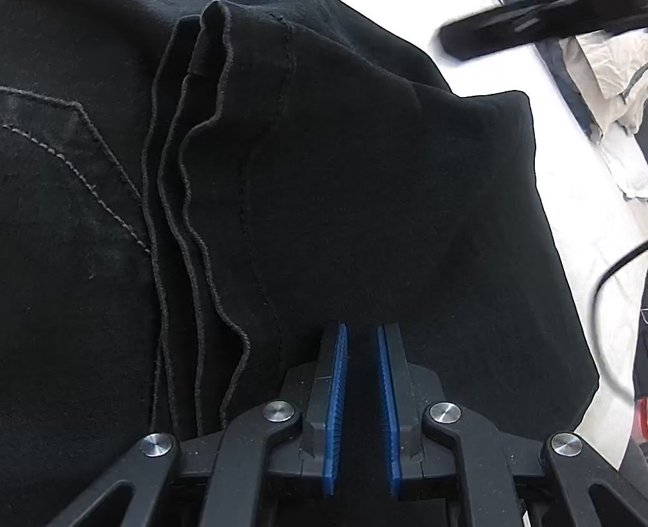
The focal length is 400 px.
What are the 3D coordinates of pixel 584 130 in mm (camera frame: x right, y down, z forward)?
(640, -320, 788)

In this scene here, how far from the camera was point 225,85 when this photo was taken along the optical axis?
3.72 inches

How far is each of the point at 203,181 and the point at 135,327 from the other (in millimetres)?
42

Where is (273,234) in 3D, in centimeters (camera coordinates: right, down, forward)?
(-1.4, -0.8, 11.3)

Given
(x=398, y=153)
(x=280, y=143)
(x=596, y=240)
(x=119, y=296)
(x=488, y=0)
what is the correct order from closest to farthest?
(x=119, y=296) < (x=280, y=143) < (x=398, y=153) < (x=596, y=240) < (x=488, y=0)

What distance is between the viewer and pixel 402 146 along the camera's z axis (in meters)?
0.143

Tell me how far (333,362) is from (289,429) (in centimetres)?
2.7

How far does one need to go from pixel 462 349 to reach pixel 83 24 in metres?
0.180

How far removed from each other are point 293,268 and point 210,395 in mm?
44

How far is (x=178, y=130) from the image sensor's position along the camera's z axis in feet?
0.330

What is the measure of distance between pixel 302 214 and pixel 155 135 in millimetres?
50

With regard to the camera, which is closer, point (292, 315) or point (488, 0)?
point (292, 315)

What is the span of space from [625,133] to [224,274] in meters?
1.277

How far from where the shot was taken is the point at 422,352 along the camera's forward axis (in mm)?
142

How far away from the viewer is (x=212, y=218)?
0.338 ft

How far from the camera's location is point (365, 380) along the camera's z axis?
12.5 centimetres

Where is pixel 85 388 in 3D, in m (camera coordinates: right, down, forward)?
(-0.057, 0.031, 0.080)

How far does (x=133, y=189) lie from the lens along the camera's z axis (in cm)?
9.8

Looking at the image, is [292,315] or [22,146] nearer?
[22,146]

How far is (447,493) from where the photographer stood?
65 mm

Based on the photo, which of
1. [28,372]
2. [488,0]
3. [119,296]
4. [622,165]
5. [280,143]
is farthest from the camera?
[622,165]

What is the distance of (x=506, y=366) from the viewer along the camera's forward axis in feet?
0.545

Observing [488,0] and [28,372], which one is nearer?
[28,372]
